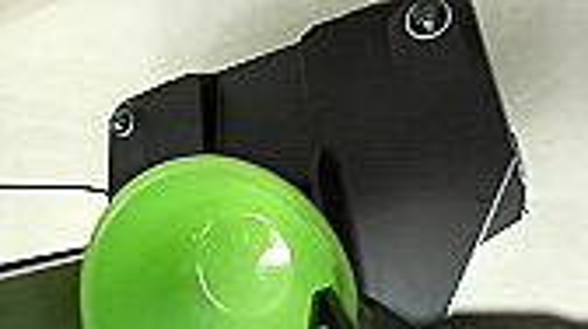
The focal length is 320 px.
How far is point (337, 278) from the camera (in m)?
0.15
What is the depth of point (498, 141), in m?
0.35
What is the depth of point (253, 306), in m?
0.17
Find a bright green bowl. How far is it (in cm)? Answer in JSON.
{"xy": [215, 253], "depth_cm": 17.4}
